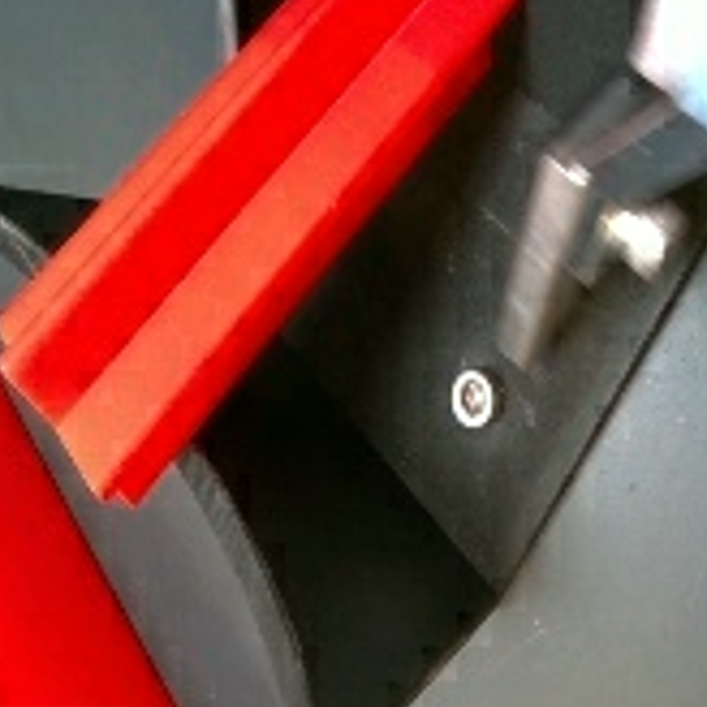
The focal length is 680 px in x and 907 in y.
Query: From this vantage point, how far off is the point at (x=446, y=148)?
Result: 152 millimetres
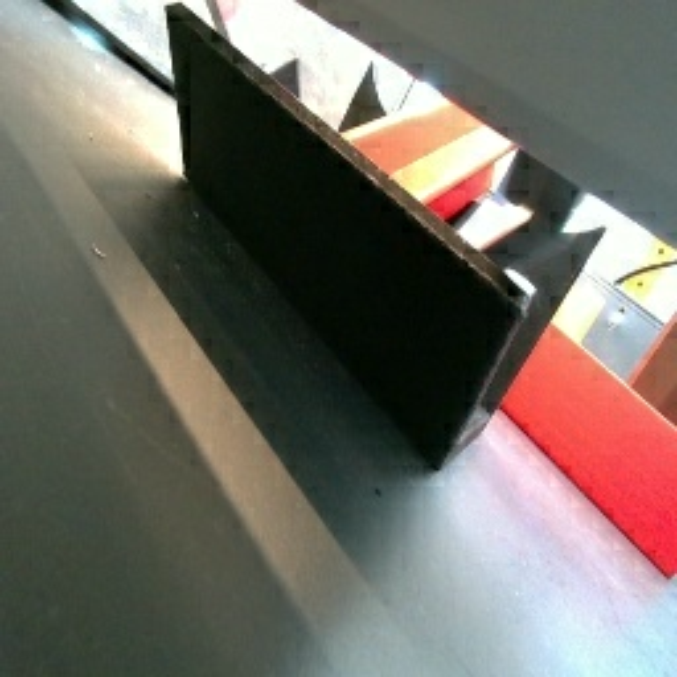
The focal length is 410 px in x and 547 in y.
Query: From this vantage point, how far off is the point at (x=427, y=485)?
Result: 95 millimetres
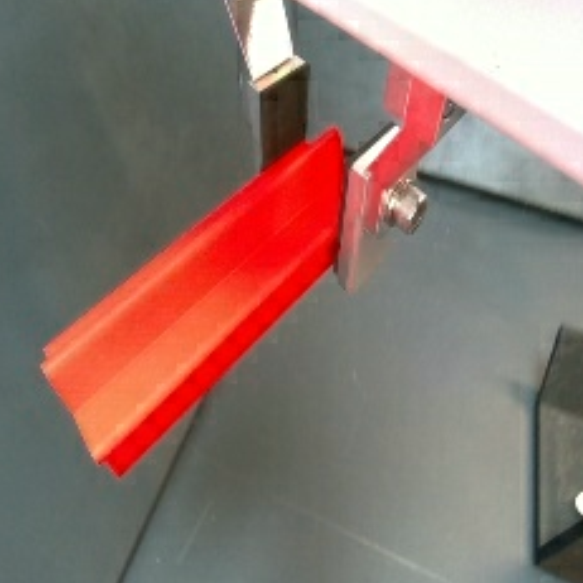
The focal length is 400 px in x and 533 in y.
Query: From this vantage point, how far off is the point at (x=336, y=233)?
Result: 139 millimetres
